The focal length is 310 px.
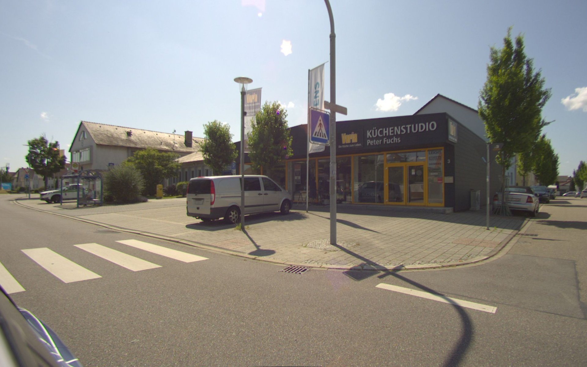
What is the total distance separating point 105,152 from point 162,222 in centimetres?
3831

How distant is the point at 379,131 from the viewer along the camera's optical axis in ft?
49.4

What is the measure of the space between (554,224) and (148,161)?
36.2 meters

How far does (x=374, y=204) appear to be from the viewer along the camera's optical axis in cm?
1710

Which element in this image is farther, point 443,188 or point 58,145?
point 58,145

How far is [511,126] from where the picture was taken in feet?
43.5

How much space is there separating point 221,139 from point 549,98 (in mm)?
16473

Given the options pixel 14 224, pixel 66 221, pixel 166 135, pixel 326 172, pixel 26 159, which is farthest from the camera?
pixel 166 135

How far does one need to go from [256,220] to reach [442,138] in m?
8.78

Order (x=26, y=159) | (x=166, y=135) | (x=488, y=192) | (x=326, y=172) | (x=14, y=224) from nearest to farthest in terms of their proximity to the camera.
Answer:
1. (x=488, y=192)
2. (x=14, y=224)
3. (x=326, y=172)
4. (x=26, y=159)
5. (x=166, y=135)

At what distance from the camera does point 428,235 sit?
371 inches

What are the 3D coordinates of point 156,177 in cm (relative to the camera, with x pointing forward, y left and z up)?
(3359, 1464, 57)

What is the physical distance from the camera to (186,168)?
1575 inches

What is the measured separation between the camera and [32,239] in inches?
356

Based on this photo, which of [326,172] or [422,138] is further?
[326,172]

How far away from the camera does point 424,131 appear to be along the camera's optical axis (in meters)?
13.6

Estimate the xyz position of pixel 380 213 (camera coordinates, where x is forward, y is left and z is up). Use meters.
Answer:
(14.53, -4.34, -1.45)

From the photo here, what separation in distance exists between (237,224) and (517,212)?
508 inches

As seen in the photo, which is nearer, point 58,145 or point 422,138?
point 422,138

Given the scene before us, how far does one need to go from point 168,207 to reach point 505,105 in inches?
766

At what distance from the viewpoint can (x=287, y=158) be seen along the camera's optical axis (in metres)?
15.7

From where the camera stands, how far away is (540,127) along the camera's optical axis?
12928 mm

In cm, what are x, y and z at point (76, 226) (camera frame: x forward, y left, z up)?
(1241, 863, -173)
